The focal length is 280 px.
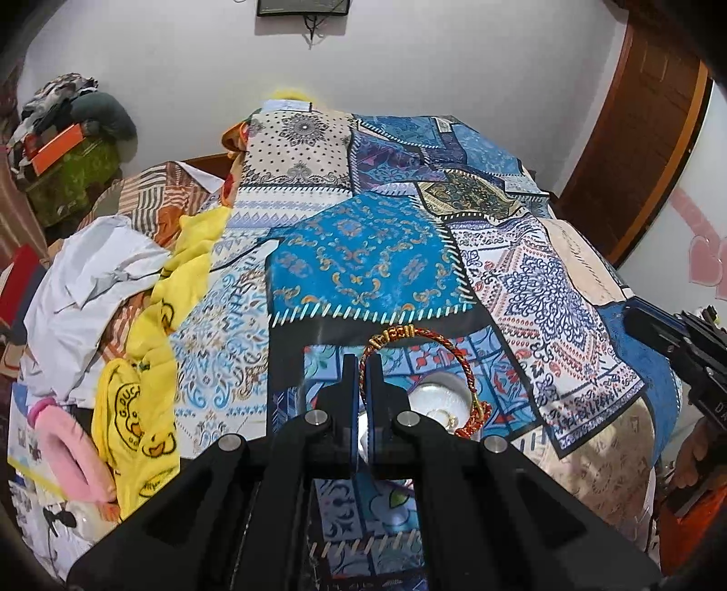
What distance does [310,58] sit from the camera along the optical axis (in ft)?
3.116

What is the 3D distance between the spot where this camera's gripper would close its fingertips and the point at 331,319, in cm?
11.8

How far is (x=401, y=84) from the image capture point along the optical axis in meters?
1.139

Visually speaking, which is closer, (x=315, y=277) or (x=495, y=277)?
(x=315, y=277)

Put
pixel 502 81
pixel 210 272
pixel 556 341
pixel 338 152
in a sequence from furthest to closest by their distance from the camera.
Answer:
pixel 502 81 > pixel 338 152 > pixel 210 272 > pixel 556 341

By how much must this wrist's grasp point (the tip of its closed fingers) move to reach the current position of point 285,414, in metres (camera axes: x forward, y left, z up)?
(0.065, 0.060, -0.059)

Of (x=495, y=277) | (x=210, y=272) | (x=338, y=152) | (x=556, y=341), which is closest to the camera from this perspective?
(x=556, y=341)

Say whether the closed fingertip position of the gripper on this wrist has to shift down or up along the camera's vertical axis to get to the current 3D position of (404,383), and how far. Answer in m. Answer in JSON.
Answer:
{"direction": "down", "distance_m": 0.042}

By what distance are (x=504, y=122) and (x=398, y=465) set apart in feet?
6.370

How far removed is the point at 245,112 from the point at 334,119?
2.955 feet

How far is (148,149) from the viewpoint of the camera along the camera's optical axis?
3.373 ft

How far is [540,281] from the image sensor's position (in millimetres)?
277

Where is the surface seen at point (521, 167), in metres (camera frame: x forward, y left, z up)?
(0.693, -0.480, 0.385)

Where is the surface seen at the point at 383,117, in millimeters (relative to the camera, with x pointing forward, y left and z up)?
(737, -60, 544)

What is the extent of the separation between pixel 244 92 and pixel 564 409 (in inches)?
60.91

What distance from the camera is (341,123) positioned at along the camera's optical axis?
562mm

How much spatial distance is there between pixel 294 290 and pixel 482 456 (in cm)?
22.3

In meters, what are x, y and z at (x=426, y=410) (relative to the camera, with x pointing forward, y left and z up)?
(0.196, -0.048, -0.089)

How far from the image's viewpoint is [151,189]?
64.9 cm

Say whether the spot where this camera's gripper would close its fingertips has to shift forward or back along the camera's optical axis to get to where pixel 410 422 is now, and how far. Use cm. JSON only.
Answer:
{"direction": "back", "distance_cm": 5.4}

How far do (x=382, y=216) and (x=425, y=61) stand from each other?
1.292m

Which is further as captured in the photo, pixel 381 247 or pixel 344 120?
pixel 344 120

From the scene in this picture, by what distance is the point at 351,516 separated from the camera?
0.501 ft

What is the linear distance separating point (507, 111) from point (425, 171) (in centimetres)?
136.4

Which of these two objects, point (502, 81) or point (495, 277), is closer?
point (495, 277)

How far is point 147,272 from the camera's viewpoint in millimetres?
453

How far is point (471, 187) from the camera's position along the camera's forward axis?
1.651ft
